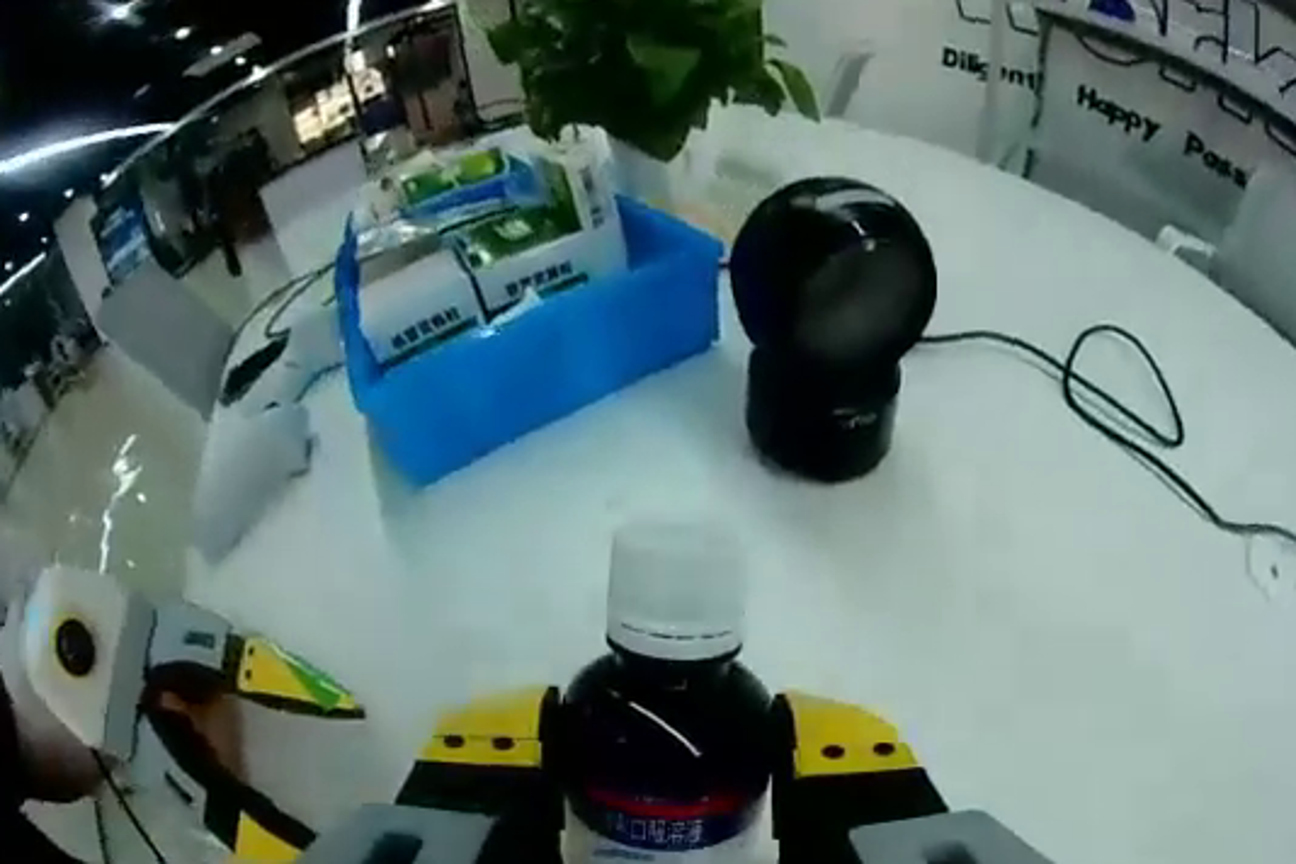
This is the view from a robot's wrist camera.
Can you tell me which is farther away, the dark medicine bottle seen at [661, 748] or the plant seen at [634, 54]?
the plant
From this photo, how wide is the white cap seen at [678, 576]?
2.5 centimetres
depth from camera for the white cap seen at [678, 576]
9.1 centimetres
